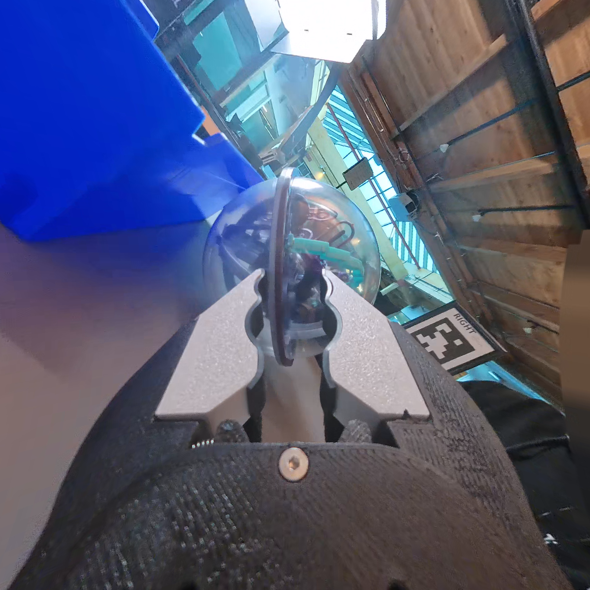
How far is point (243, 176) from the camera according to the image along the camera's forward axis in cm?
22.3

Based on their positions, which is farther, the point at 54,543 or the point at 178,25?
the point at 178,25

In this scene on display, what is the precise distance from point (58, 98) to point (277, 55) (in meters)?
5.99

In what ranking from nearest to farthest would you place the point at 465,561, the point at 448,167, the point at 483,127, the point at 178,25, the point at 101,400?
the point at 465,561 → the point at 101,400 → the point at 178,25 → the point at 483,127 → the point at 448,167

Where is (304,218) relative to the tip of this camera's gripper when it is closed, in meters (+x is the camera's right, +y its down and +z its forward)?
(0.006, -0.033, 0.001)

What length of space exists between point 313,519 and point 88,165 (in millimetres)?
140

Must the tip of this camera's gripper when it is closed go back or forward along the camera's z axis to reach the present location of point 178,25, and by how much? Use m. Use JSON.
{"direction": "forward", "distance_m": 0.393}

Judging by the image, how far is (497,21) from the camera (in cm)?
238.0

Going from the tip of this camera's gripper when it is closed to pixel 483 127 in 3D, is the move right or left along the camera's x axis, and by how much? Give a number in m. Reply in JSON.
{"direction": "right", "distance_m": 2.389}

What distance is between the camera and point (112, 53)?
8.6 cm

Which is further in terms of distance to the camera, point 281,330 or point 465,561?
point 281,330

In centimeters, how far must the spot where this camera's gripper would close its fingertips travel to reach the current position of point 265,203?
4.6

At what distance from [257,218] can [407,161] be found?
5.88 m

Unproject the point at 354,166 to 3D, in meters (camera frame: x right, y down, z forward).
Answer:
(0.715, -1.535, 2.962)

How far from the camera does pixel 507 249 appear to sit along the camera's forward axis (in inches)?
152.11

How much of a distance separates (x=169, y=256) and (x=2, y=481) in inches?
6.78

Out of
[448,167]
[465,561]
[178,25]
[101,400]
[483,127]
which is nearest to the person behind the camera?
[465,561]

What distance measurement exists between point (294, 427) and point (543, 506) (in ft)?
0.96

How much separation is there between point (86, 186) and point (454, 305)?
1.10 metres

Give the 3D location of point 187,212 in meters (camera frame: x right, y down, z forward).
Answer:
(-0.106, -0.082, 0.244)

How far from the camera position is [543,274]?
3.77 metres

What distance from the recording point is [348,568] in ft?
0.12

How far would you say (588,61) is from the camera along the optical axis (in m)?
1.98

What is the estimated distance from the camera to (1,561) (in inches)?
2.50

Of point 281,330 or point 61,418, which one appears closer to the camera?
point 61,418

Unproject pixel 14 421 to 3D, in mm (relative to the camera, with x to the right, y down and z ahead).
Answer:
(-90, 41, 80)

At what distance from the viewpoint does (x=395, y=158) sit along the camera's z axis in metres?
4.93
